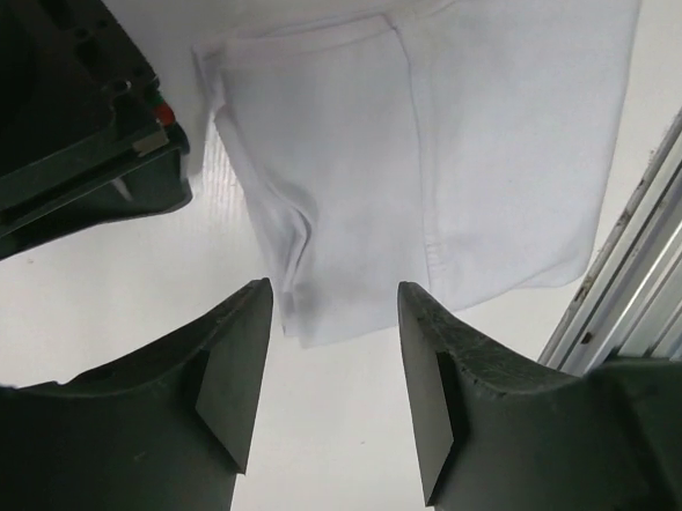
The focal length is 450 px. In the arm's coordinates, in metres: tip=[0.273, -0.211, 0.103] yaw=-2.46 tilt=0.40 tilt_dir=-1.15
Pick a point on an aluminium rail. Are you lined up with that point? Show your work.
Aluminium rail: pixel (661, 269)
Spot straight below the gripper: (321, 192)
Offset right in the picture ~ 0.223 m
Offset up in the picture ~ -0.076 m
Picture right, in the arm's axes = (cos(yaw), sin(yaw)) = (cos(-2.46), sin(-2.46)) = (-0.777, -0.630)
Picture up, in the arm's axes = (-sin(yaw), cos(yaw)) = (0.630, -0.777)
Move = offset right * picture right + offset up * picture up = 0.223 * (-0.777, -0.630) + (-0.076) * (0.630, -0.777) = (-0.221, -0.081) m
New position = tip + move = (0.273, -0.211) + (-0.221, -0.081) = (0.052, -0.292) m
Length of the move = sqrt((-0.221)**2 + (-0.081)**2) = 0.235 m
Lined up (within 0.02 m)? 0.235 >= 0.02, so no
